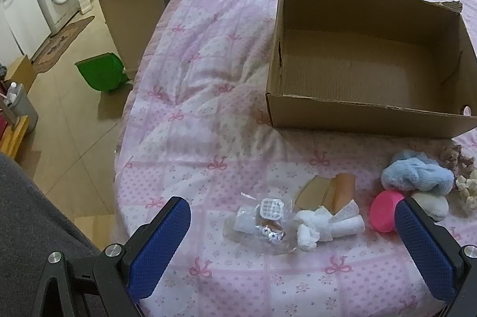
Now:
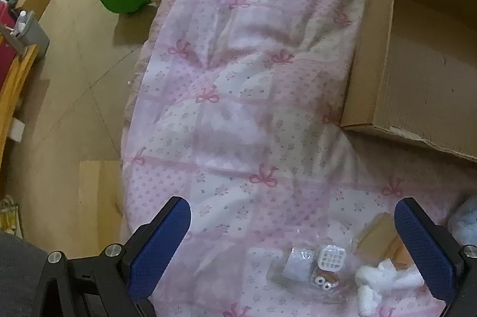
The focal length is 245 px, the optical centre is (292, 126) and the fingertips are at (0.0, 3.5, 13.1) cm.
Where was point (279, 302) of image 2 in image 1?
[235, 255]
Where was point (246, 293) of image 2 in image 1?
[206, 248]
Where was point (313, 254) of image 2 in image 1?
[256, 208]
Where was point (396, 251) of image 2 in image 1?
[331, 202]
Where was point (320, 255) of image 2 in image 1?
[261, 206]
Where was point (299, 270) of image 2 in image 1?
[247, 223]
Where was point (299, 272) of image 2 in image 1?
[247, 224]
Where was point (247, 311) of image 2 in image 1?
[209, 265]
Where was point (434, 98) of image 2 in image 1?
[345, 93]
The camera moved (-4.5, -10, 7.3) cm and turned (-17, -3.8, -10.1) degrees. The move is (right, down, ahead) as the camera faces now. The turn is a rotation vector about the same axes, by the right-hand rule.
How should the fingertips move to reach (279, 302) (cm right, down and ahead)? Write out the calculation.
In image 1: (235, 255)
Lens distortion: too large to triangulate
Depth ≈ 16.8 cm
Right of the camera ≈ -1.1 cm
Down from the camera ≈ 14.9 cm
From the fingertips = (right, down, depth) − fingertips = (-1.1, 14.9, 16.8) − (0.0, 3.5, 13.1) = (-1.1, 11.4, 3.7) cm
Is that point where the fingertips would close? no
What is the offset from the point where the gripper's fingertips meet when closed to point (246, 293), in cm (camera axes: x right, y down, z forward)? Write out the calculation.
In image 1: (206, 248)
Lens distortion: too large to triangulate
Depth ≈ 16.8 cm
Right of the camera ≈ -3.9 cm
Down from the camera ≈ 13.9 cm
From the fingertips = (right, down, depth) − fingertips = (-3.9, 13.9, 16.8) − (0.0, 3.5, 13.1) = (-3.9, 10.4, 3.7) cm
Is that point where the fingertips would close? no
